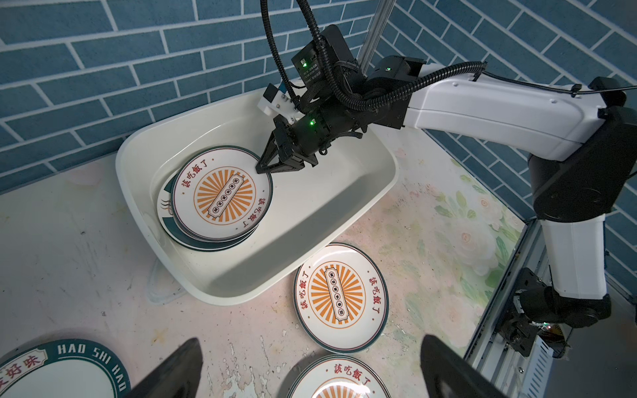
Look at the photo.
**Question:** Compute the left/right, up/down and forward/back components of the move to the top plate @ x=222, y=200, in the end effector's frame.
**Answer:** left by 15.6 cm; down by 7.1 cm; forward by 32.2 cm

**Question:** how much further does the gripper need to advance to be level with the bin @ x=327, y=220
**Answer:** about 36.0 cm

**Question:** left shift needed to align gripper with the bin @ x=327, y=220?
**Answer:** no

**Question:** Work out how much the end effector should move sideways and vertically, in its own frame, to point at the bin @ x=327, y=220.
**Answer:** right by 4.3 cm; down by 13.0 cm

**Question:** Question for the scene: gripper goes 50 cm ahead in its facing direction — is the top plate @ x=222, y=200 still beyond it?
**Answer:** no

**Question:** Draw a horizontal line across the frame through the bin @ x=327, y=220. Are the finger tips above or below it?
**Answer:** below

